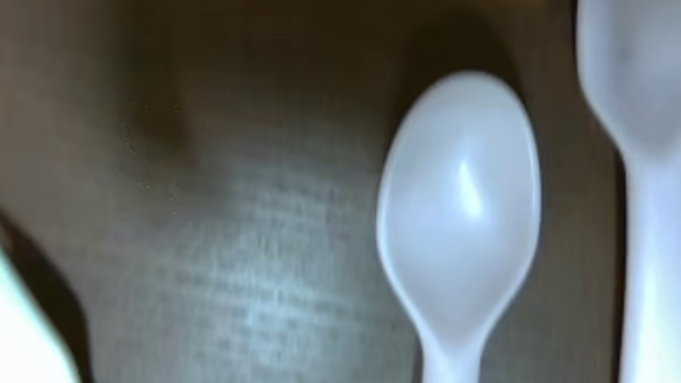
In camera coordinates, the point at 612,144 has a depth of 13.9 centimeters.
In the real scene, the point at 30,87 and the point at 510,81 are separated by 9.6 centimeters, point to point.
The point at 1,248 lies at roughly 14.7 centimeters from the camera.
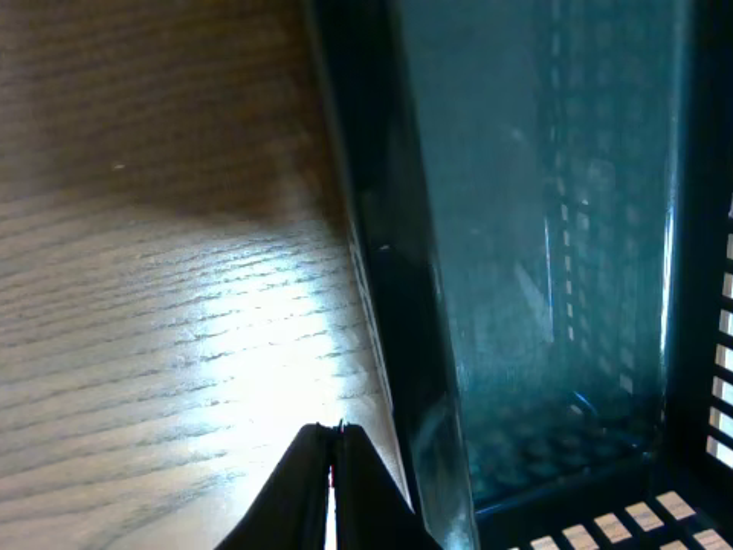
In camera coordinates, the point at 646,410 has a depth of 18.7 centimeters.
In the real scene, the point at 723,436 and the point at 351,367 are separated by 13.0 centimeters, point to point.
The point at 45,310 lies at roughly 12.4 centimeters from the camera.
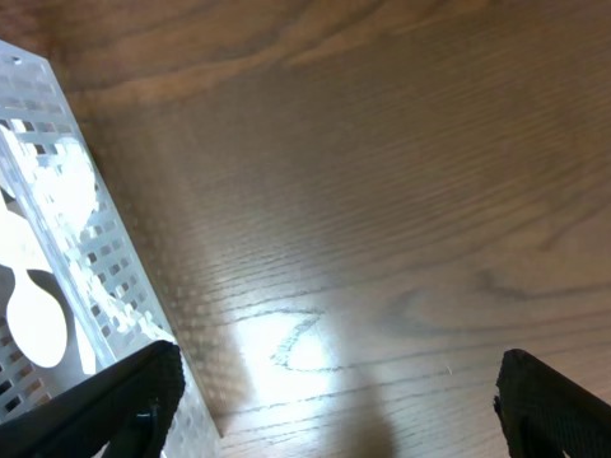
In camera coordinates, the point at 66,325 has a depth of 31.9 centimeters.
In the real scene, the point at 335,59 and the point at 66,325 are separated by 27.4 centimeters, point to point.
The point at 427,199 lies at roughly 29.5 centimeters from the camera.
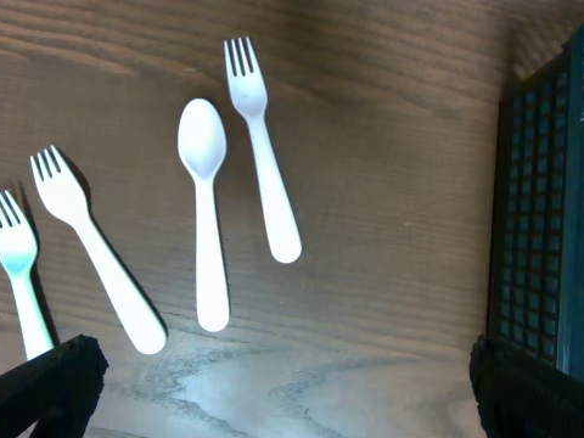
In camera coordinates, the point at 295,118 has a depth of 28.9 centimeters.
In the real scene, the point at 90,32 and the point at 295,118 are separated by 15.7 centimeters, point to point.
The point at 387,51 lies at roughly 29.7 centimeters from the camera.
